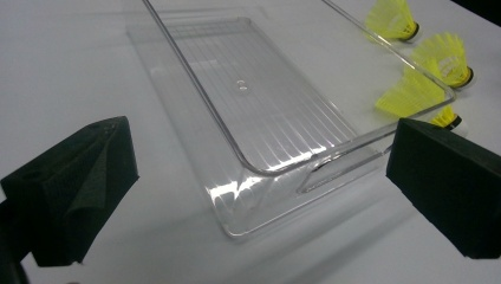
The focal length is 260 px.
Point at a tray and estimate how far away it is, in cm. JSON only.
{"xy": [272, 72], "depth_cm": 27.5}
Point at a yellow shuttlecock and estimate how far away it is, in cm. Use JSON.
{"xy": [390, 21], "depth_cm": 36.8}
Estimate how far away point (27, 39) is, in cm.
23.5
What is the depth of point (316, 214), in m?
0.18
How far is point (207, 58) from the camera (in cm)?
26.9
